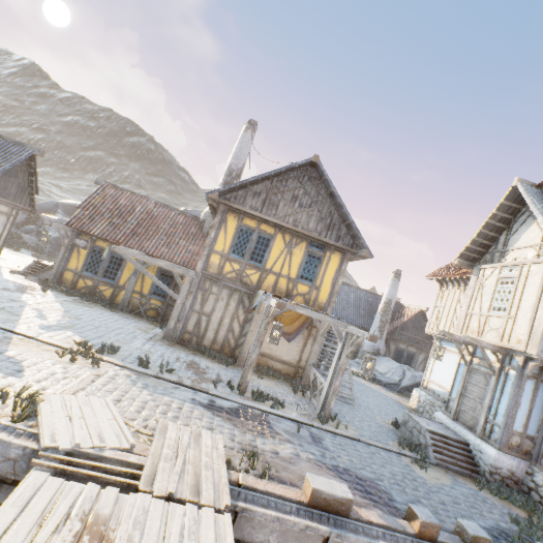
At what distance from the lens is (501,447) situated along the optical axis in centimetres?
982

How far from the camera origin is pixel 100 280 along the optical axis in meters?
15.9

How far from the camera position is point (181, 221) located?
17987 millimetres

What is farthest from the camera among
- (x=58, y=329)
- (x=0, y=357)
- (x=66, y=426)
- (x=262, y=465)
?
(x=58, y=329)

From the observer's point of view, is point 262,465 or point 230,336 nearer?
point 262,465

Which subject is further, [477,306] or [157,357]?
[477,306]

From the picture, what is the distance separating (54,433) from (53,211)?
129ft

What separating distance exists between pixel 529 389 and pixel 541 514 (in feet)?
10.3

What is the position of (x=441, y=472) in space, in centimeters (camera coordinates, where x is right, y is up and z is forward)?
(478, -565, 938)

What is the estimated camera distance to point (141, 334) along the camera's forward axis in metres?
12.8

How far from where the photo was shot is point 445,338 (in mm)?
16919

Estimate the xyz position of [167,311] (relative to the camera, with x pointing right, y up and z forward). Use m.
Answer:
(-4.97, -1.90, 15.88)

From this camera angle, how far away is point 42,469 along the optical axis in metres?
4.18

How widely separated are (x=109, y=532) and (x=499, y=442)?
35.7ft

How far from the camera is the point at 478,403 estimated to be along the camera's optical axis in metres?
11.2

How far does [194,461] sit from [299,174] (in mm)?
11272

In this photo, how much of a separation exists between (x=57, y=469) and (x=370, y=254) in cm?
1172

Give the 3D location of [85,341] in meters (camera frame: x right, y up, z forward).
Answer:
(-5.05, -1.90, 9.11)

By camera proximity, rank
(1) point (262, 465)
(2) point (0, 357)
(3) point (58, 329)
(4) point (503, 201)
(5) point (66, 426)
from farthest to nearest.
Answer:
1. (4) point (503, 201)
2. (3) point (58, 329)
3. (2) point (0, 357)
4. (1) point (262, 465)
5. (5) point (66, 426)

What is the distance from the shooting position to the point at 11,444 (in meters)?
4.56

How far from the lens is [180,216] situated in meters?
18.2

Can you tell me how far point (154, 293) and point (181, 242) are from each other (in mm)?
2888

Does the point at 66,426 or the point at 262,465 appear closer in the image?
the point at 66,426
